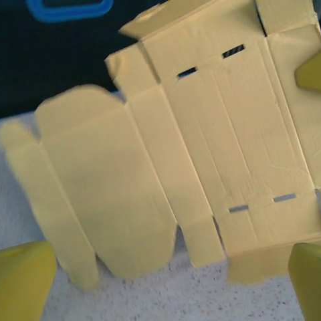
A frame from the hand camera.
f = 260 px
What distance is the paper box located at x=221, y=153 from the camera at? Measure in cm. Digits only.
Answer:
23.6
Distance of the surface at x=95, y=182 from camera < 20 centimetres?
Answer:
no
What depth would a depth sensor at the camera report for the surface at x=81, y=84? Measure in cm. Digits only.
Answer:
51.7
